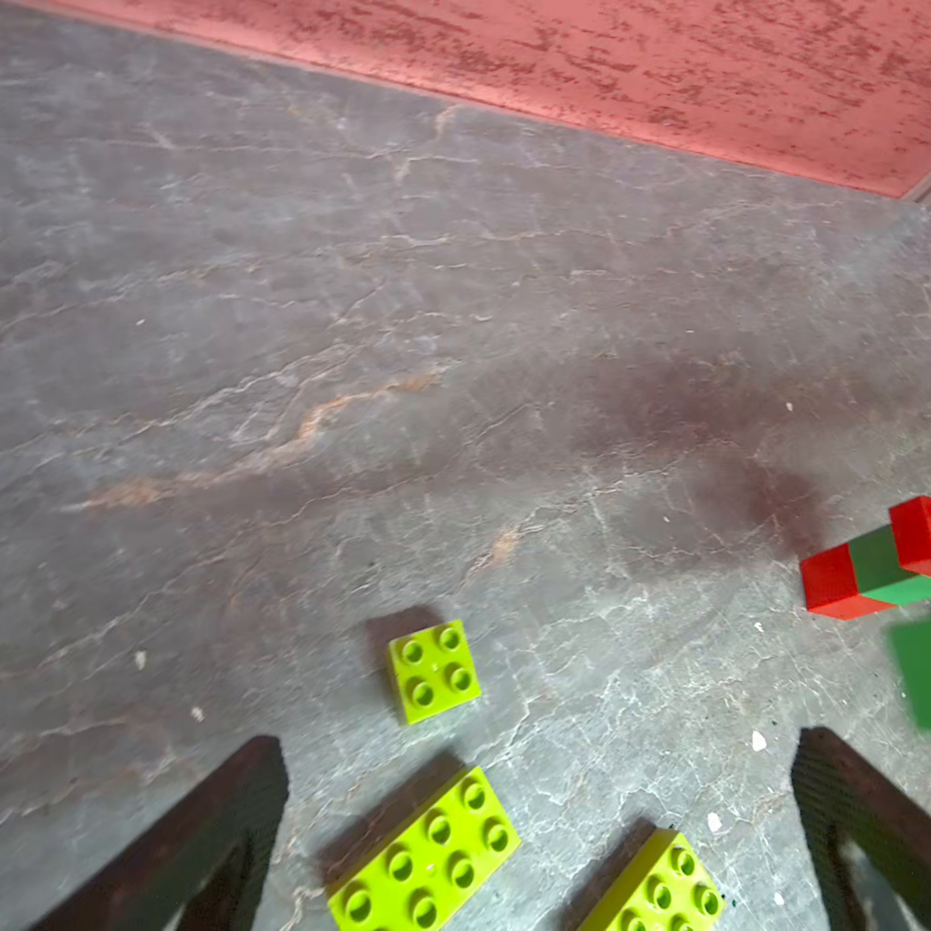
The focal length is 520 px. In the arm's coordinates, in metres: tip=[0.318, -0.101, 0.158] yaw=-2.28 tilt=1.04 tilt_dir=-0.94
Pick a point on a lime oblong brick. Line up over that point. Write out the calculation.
Lime oblong brick: pixel (426, 854)
Going straight down, the gripper lands at: (410, 775)
Error right in the picture ~ 0.006 m
Error up in the picture ~ -0.024 m
Picture right, in the arm's axes = (cos(yaw), sin(yaw)) = (cos(-2.28), sin(-2.28)) = (-0.651, -0.759)
Picture up, in the arm's axes = (-sin(yaw), cos(yaw)) = (0.759, -0.651)
Move = error right * picture right + error up * picture up = 0.006 * (-0.651, -0.759) + (-0.024) * (0.759, -0.651) = (-0.022, 0.011) m
Goal = tip + move = (0.318, -0.101) + (-0.022, 0.011) = (0.296, -0.090) m
Distance to move = sqrt((-0.022)**2 + 0.011**2) = 0.025 m
Lined up before the move (within 0.02 m)? 0.025 >= 0.02, so no
